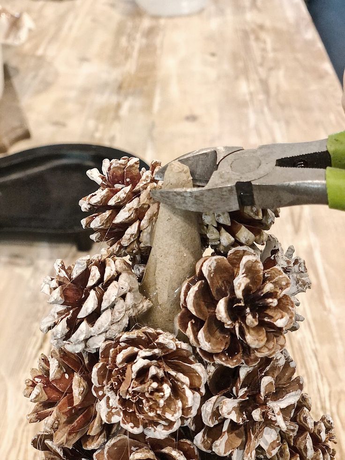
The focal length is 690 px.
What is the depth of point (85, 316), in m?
0.263
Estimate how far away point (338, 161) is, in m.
0.277
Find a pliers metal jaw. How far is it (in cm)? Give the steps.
Pixel: (252, 177)
Edge pixels: (152, 192), (331, 164)
Span in the image = √((331 - 152)² + (192 - 164)²) = 181 px
Physical span ≈ 7.0 cm
Distance = focal length · physical span / span in the image = 690 · 7.0 / 181 = 26.7 cm
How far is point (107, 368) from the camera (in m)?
0.259
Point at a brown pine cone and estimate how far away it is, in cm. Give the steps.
Pixel: (236, 309)
Edge pixels: (230, 250), (242, 363)
Span in the image = √((242 - 230)² + (363 - 250)²) = 114 px
Physical span ≈ 4.2 cm
Distance = focal length · physical span / span in the image = 690 · 4.2 / 114 = 25.4 cm
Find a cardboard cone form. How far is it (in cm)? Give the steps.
Pixel: (171, 255)
Edge pixels: (161, 328), (183, 165)
Span in the image = √((183 - 161)² + (328 - 165)²) = 164 px
Physical span ≈ 6.8 cm
Distance = focal length · physical span / span in the image = 690 · 6.8 / 164 = 28.6 cm
